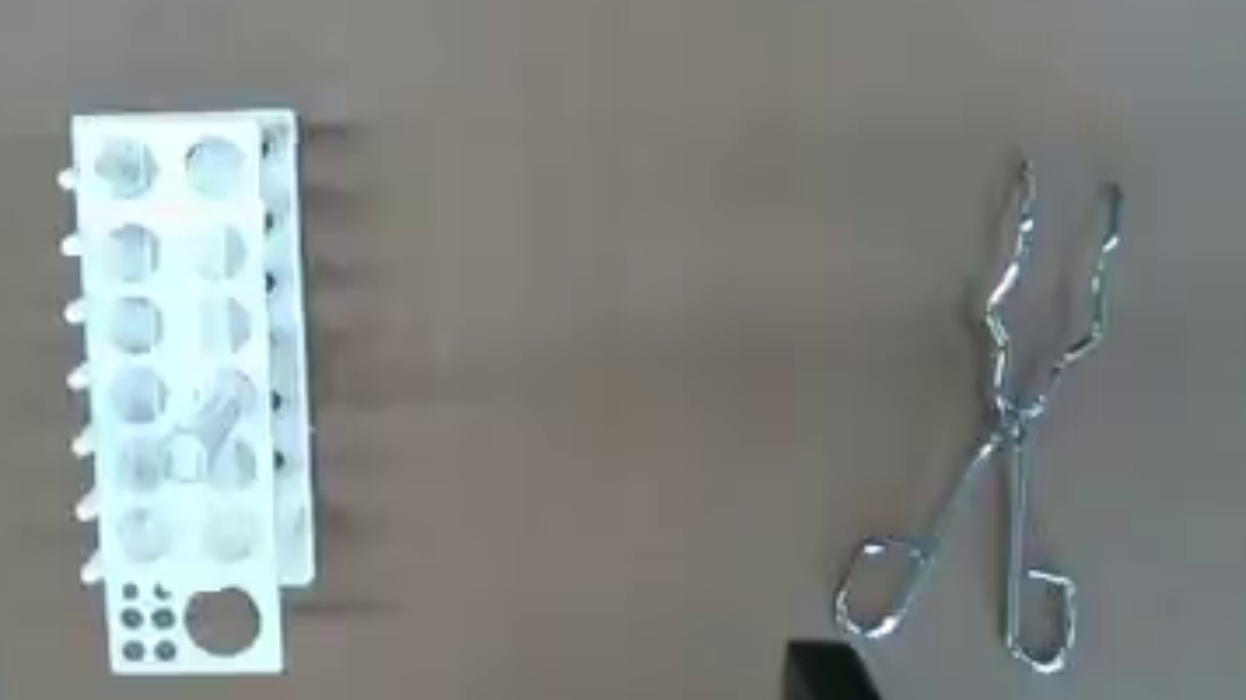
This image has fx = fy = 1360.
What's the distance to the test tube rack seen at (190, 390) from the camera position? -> 53.0cm.
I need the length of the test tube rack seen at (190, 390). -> 22.4cm.
